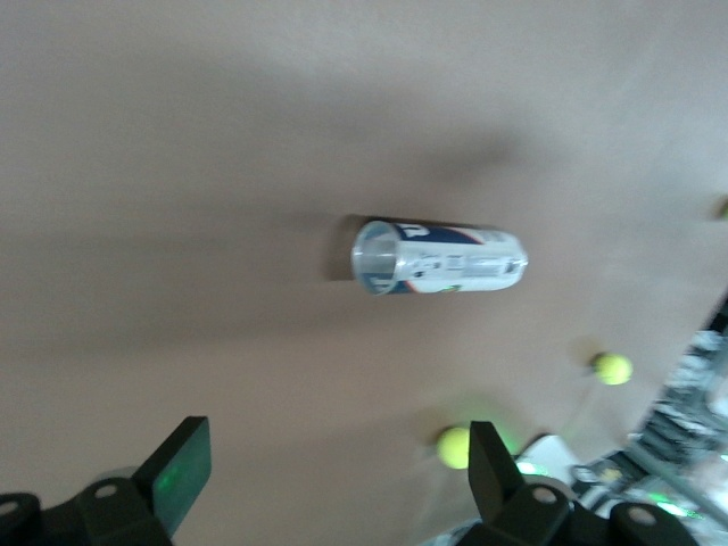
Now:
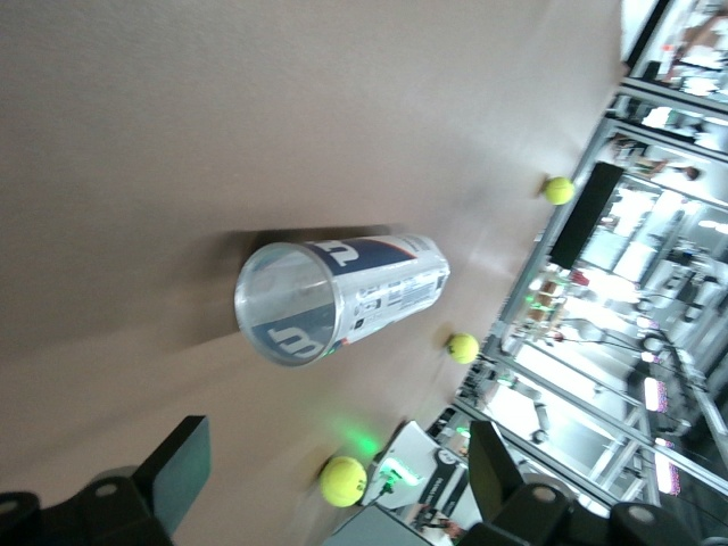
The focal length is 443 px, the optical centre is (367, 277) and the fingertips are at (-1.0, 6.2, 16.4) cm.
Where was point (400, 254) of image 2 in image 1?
[467, 239]
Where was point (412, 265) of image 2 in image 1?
[476, 248]
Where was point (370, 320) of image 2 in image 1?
[431, 275]
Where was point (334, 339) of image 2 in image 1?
[396, 278]
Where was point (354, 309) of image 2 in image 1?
[413, 264]
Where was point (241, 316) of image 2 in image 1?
[355, 264]
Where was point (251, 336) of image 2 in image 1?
[360, 278]
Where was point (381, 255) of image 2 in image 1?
[448, 236]
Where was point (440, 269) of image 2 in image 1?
[512, 257]
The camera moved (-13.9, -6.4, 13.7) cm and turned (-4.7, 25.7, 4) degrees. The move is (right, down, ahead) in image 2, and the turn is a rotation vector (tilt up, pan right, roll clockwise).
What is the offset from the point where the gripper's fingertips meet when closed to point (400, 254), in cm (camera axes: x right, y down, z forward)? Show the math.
In image 1: (467, 239)
Lens distortion: small
With the camera's turn undone = (467, 239) rotated by (4.7, -25.7, -4) degrees = (261, 201)
Shift in x = 261 - 400 = -139 px
Pixels from centre = 261 - 367 = -106 px
Depth = (focal length × move right - pixels from centre × move ahead) / shift = (443 × (-13.9) - (-106) × 13.7) / (-139) = (-6157.7 - (-1452.2)) / (-139) = -4705.5 / (-139) = 33.9 cm
Right of the camera = (x - centre x) × depth / focal length = (400 - 367) × 33.9 / 443 = 2.5 cm
Down from the camera = (y - centre y) × depth / focal length = (254 - 277) × 33.9 / 443 = -1.8 cm
Offset = (right, down, depth) - fingertips = (2.5, -1.8, 33.9) - (-1.0, 6.2, 16.4) = (3.5, -8.0, 17.5) cm
Would the fingertips close on that exact spot? no
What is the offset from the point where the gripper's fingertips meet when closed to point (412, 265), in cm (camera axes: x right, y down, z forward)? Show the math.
In image 1: (476, 248)
Lens distortion: small
With the camera's turn undone = (476, 248) rotated by (4.7, -25.7, -4) degrees = (270, 210)
Shift in x = 270 - 412 = -142 px
Pixels from centre = 270 - 367 = -97 px
Depth = (focal length × move right - pixels from centre × move ahead) / shift = (443 × (-13.9) - (-97) × 13.7) / (-142) = (-6157.7 - (-1328.9)) / (-142) = -4828.8 / (-142) = 34.0 cm
Right of the camera = (x - centre x) × depth / focal length = (412 - 367) × 34.0 / 443 = 3.5 cm
Down from the camera = (y - centre y) × depth / focal length = (265 - 277) × 34.0 / 443 = -0.9 cm
Offset = (right, down, depth) - fingertips = (3.5, -0.9, 34.0) - (-1.0, 6.2, 16.4) = (4.5, -7.1, 17.6) cm
Would the fingertips close on that exact spot? no
